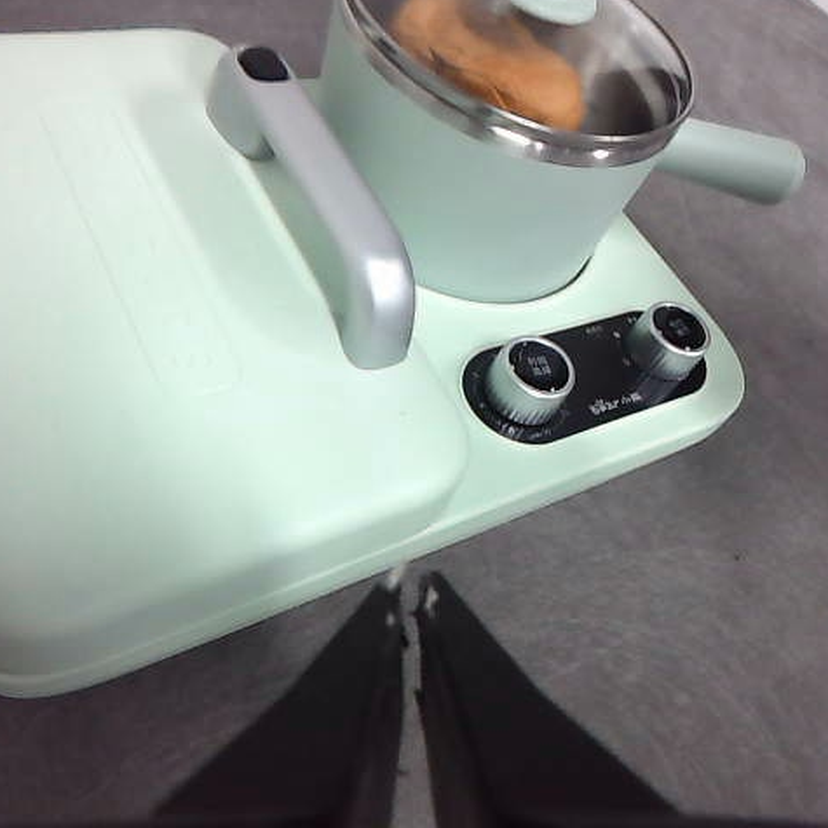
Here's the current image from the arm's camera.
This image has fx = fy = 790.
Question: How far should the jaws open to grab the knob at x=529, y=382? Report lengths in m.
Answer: 0.032 m

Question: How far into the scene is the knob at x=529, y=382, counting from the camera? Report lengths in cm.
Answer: 32.1 cm

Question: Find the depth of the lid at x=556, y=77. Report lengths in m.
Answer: 0.343 m

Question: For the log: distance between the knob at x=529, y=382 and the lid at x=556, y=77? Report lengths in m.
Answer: 0.135 m

